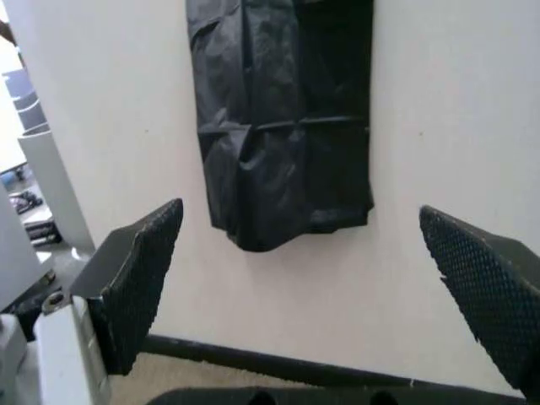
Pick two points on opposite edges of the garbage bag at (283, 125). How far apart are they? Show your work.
Real size ≈ 27.0 cm
Opposite edges: (197, 125), (369, 125)
Size in the image = 369 - 197 = 172 px
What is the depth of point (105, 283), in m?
0.073
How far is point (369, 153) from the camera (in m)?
0.441
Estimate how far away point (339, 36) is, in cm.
37.4
